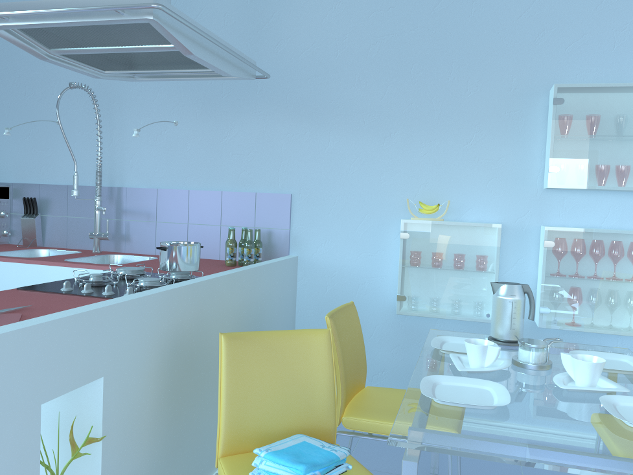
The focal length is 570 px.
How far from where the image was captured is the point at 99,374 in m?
1.43

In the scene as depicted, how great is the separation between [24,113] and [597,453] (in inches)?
135

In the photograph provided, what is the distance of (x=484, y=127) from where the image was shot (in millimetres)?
2726

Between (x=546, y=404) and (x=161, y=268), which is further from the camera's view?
(x=161, y=268)

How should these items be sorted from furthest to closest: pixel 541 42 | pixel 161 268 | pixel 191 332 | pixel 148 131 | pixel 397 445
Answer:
pixel 148 131
pixel 541 42
pixel 161 268
pixel 191 332
pixel 397 445

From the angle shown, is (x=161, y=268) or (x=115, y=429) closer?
(x=115, y=429)

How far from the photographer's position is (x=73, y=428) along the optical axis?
4.86 ft

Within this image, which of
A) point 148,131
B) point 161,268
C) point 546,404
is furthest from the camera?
point 148,131

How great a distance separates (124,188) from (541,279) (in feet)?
7.37

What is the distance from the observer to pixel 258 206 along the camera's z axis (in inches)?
119

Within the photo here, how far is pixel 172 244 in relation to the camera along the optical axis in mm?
2164

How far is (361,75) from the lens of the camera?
287 cm

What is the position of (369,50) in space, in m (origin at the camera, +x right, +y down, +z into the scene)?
(0.26, -0.93, 2.86)

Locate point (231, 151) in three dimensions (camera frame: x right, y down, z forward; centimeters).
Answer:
(-46, -46, 308)

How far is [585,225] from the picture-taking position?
263cm

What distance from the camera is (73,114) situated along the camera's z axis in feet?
10.9

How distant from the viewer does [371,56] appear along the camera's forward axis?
285cm

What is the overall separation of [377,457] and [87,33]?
1.99 meters

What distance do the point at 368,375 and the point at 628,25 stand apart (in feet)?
6.64

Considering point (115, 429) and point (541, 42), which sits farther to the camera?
point (541, 42)

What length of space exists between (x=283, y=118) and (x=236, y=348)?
5.40 feet

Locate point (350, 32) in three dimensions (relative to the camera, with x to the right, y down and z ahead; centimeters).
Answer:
(17, -103, 288)

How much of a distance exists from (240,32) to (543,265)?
6.29 ft
